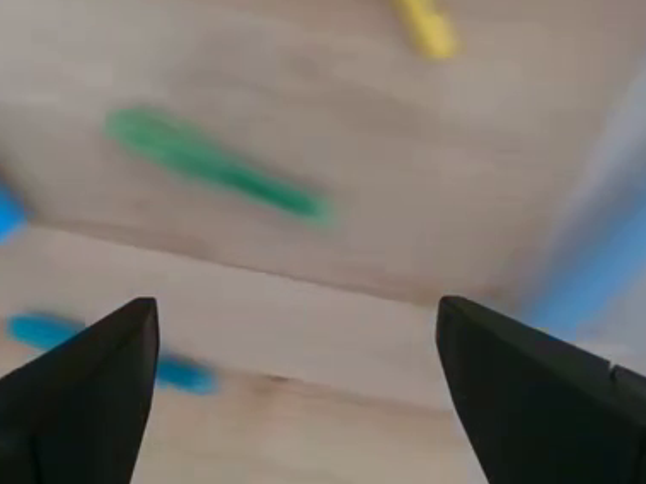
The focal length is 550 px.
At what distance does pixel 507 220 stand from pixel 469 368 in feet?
0.423

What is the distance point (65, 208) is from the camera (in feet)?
0.663

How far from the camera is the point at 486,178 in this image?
209mm

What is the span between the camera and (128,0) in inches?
6.94

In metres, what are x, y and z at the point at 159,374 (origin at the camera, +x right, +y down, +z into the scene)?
(-0.070, 0.056, 0.229)

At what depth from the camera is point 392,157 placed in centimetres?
20.4

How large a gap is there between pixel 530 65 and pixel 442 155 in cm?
4.1

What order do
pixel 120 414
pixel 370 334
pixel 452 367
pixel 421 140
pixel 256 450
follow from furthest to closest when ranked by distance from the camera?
1. pixel 256 450
2. pixel 370 334
3. pixel 421 140
4. pixel 452 367
5. pixel 120 414

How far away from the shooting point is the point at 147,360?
9.4 cm

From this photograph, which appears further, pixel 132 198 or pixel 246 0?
pixel 132 198

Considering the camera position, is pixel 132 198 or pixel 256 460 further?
pixel 256 460

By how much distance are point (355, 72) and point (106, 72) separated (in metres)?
0.087

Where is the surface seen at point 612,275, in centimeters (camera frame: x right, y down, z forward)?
(10.4, 1.2, 21.3)

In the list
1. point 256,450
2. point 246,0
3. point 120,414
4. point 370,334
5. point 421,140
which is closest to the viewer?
point 120,414

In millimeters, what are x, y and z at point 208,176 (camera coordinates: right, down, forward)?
(-43, -24, 201)

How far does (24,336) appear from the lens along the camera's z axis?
0.213 m

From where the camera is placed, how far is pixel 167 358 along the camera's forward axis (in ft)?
0.757

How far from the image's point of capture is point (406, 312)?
0.751ft

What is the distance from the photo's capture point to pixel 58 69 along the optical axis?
183mm

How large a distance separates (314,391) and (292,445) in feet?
0.104

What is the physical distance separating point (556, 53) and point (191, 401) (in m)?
0.196

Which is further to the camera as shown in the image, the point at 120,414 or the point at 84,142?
the point at 84,142

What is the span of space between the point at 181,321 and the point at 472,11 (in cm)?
15.8
